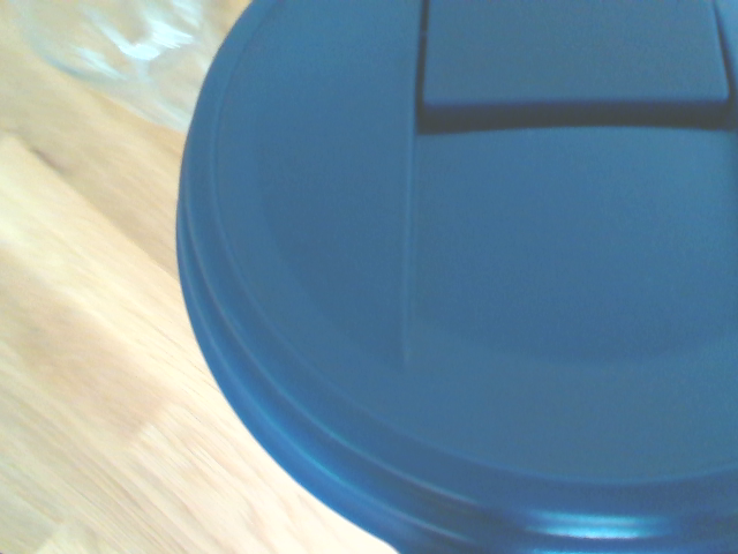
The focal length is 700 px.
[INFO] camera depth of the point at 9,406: 46 cm
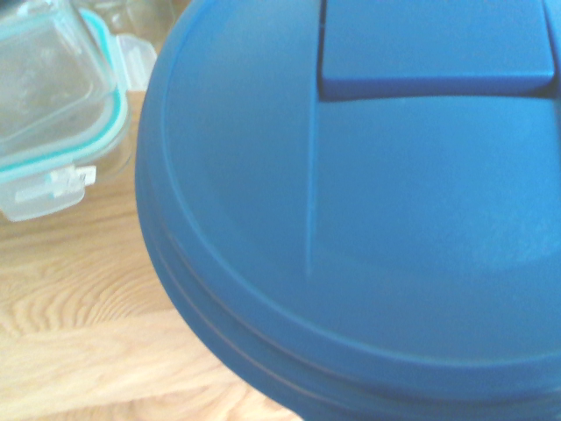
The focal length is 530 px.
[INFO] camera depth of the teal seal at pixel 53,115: 32 cm
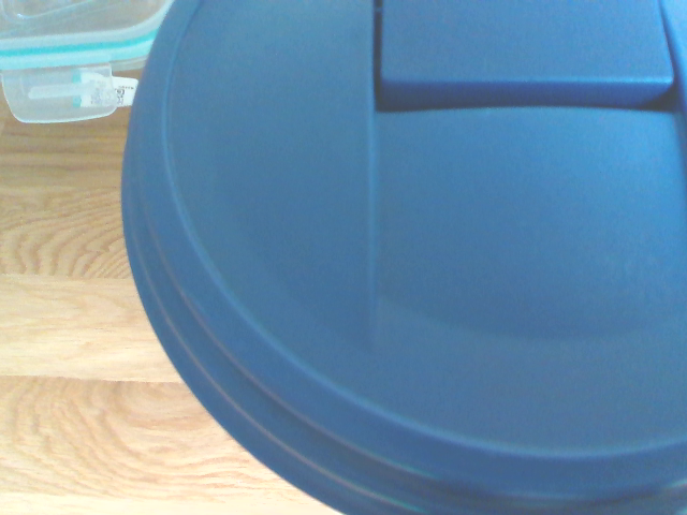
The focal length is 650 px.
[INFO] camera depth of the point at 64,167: 34 cm
